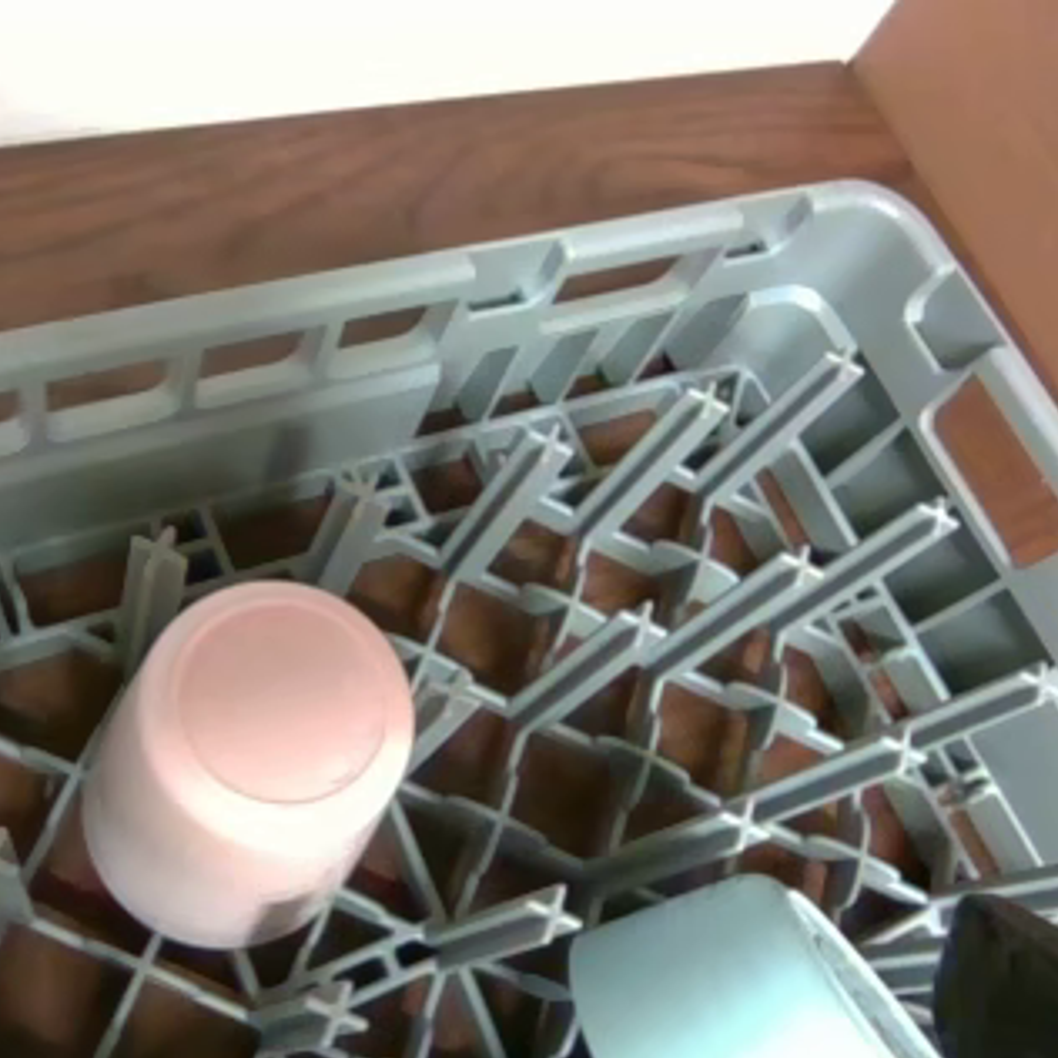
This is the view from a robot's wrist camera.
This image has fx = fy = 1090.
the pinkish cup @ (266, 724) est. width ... 5.6 cm
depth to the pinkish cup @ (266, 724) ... 21.7 cm
